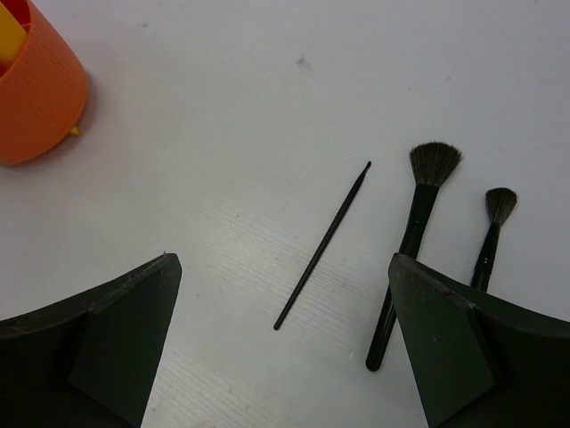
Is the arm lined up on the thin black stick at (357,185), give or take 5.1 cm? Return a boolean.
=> false
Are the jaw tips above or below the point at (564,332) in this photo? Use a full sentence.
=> The jaw tips appear above the point at (564,332) in the photo.
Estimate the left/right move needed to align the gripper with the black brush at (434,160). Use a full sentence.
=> Compared with the fingertips, the black brush at (434,160) sits off to the side by 12.5 cm right.
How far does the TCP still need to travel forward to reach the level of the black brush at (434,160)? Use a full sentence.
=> The fingertips would come level with the black brush at (434,160) after a forward move of 14.1 cm.
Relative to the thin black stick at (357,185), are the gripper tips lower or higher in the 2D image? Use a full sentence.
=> In the 2D image, the gripper tips appear lower than the thin black stick at (357,185).
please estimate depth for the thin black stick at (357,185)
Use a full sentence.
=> The thin black stick at (357,185) is at a depth of 29.9 cm.
